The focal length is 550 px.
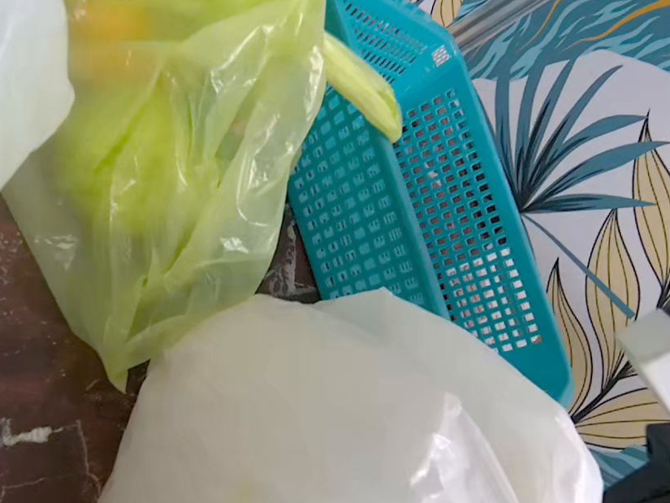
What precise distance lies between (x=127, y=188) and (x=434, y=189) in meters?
0.404

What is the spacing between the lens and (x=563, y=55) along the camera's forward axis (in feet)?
2.740

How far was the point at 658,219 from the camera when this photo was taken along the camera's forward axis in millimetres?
756

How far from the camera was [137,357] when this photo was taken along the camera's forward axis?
24.7cm

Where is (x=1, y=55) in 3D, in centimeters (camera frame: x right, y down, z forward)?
(-10.5, -5.7, 16.4)

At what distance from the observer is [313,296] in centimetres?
42.1

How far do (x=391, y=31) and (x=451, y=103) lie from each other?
122mm

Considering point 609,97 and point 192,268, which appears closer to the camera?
point 192,268

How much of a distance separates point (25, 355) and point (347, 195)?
23.1 cm

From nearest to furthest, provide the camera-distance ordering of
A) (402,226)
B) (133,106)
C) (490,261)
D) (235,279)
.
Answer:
(133,106)
(235,279)
(402,226)
(490,261)

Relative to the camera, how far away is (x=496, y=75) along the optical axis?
0.883 m

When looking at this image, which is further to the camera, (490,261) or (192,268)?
(490,261)

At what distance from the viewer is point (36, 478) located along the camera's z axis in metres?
0.212

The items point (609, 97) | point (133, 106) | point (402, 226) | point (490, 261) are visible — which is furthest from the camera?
point (609, 97)

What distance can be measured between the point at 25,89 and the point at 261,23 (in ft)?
0.309

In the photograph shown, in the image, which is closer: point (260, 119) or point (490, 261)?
point (260, 119)

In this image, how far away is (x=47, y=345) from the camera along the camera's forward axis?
0.769ft

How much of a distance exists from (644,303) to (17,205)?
753mm

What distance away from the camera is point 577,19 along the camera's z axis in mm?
828

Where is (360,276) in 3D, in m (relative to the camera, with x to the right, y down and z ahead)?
(0.016, 0.018, 0.390)

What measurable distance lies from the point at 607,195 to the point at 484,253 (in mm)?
308

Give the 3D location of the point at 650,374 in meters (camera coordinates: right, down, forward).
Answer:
(0.117, 0.044, 0.218)

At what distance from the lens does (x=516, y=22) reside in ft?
2.862
